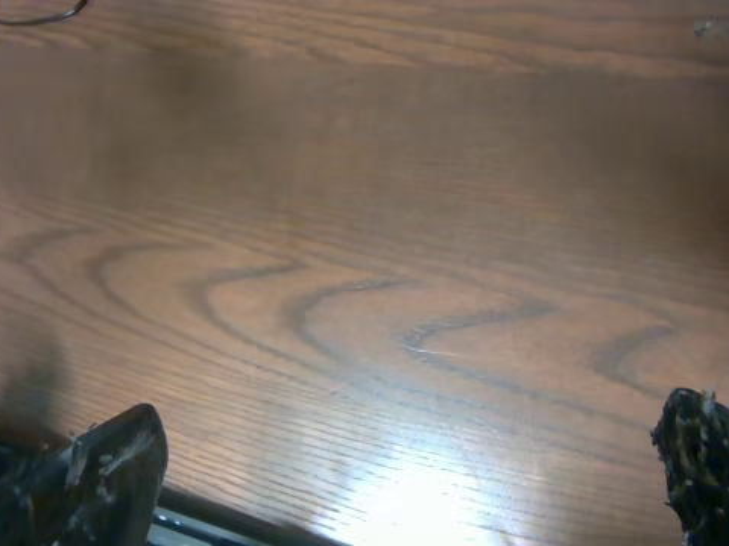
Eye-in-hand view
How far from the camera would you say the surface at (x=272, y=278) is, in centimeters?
Around 41.3 cm.
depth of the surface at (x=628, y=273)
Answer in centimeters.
It's about 33.3 cm away.
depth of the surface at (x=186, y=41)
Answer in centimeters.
47.9 cm from the camera.
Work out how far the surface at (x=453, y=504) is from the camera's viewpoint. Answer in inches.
Looks like 13.6 in.
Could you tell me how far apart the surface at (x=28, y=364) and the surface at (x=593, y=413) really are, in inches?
approx 19.2 in
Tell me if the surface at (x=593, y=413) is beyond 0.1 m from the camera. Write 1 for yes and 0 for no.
1
